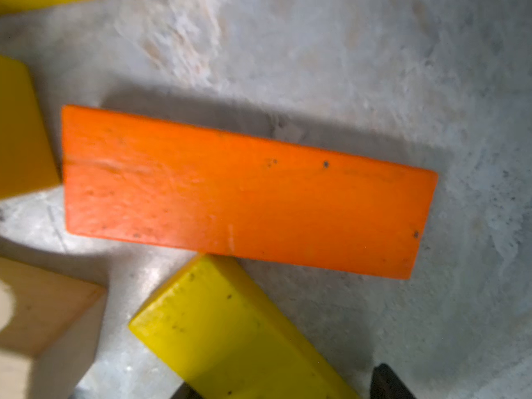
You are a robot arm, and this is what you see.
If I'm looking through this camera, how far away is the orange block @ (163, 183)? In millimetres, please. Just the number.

65

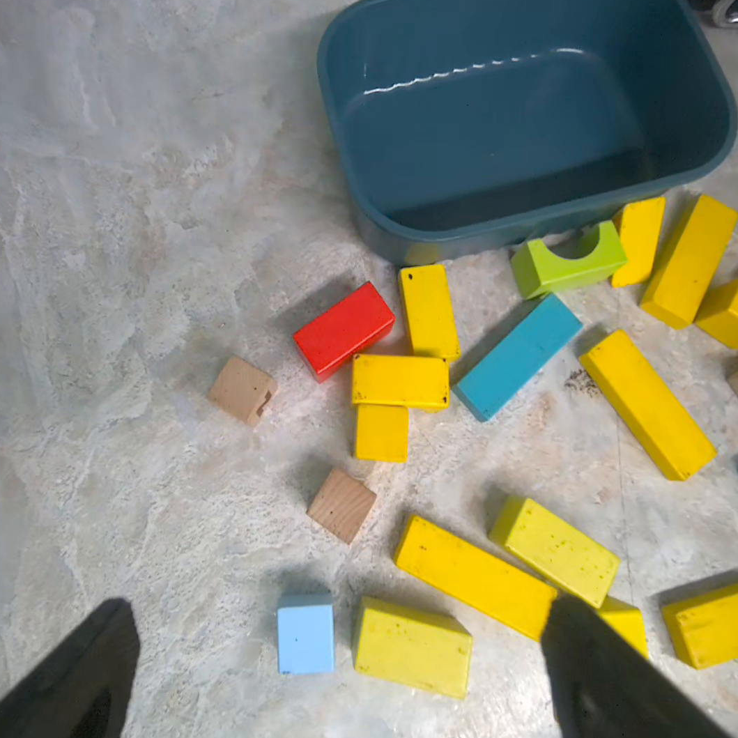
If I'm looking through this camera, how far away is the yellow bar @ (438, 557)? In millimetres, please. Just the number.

268

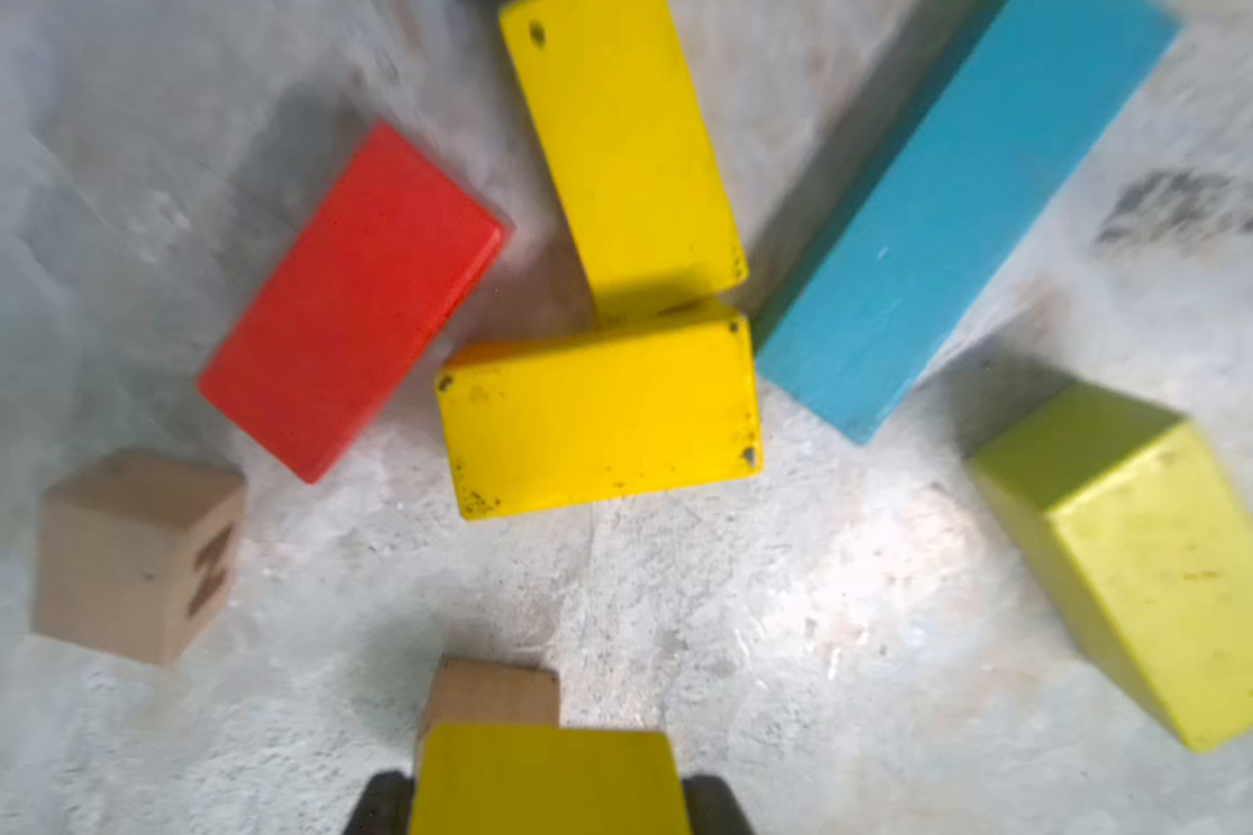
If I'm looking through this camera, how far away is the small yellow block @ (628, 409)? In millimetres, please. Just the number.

137

